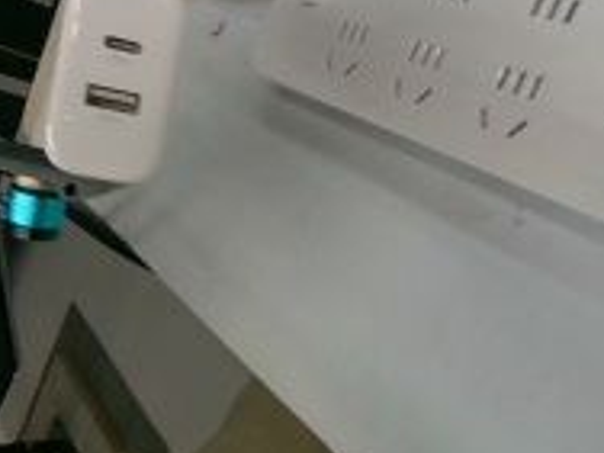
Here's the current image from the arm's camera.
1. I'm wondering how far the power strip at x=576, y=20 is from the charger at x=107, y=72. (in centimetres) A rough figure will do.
It comes to 14 cm.
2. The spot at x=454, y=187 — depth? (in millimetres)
276 mm.
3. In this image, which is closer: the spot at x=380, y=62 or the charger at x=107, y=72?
Going with the charger at x=107, y=72.
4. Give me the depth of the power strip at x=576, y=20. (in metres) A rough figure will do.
The depth is 0.22 m.
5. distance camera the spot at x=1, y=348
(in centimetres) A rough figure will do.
Maybe 9 cm.
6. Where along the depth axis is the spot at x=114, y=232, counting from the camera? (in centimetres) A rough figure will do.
It's roughly 46 cm from the lens.
